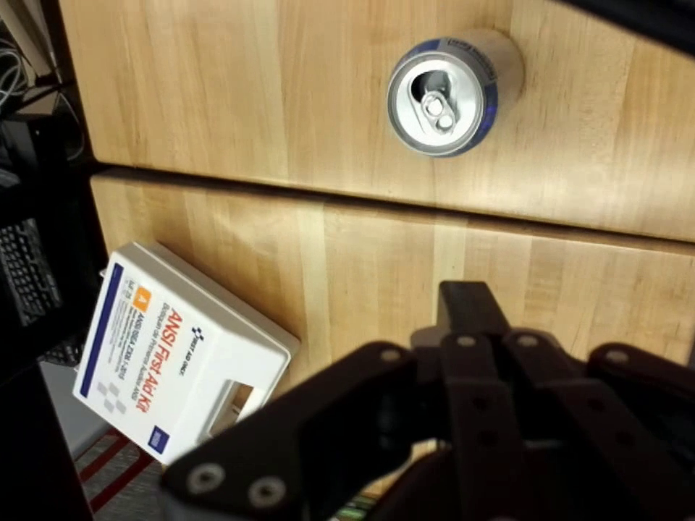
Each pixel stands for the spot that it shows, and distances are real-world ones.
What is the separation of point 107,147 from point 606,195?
0.48 metres

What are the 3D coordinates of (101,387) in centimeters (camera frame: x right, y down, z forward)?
(-28.0, 14.5, 62.0)

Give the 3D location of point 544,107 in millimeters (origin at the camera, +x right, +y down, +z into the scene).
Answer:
(140, -109, 370)

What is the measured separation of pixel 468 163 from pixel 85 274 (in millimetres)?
1010

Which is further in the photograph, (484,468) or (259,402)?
(259,402)

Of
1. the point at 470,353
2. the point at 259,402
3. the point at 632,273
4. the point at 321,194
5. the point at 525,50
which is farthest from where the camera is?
the point at 259,402

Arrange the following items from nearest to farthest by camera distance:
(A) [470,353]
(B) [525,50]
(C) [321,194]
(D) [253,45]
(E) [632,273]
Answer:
(A) [470,353], (B) [525,50], (E) [632,273], (D) [253,45], (C) [321,194]

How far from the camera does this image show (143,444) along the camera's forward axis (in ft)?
2.07

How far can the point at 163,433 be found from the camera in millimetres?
610

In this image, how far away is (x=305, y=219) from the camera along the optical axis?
1.629 ft

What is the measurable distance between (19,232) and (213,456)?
118.6cm

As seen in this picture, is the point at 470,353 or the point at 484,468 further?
the point at 470,353

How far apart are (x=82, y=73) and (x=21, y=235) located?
2.268 feet

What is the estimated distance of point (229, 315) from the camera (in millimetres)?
528

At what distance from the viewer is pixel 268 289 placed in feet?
1.81

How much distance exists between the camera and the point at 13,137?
1.03 metres

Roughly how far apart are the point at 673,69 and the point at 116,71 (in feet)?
1.55

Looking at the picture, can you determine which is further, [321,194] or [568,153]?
[321,194]

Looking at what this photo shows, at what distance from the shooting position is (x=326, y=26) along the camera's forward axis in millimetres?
414

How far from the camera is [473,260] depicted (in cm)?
44.3

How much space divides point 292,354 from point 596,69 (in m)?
0.37

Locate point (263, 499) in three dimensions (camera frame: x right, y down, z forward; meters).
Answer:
(-0.013, 0.038, 0.086)

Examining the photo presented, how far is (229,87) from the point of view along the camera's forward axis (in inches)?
18.63
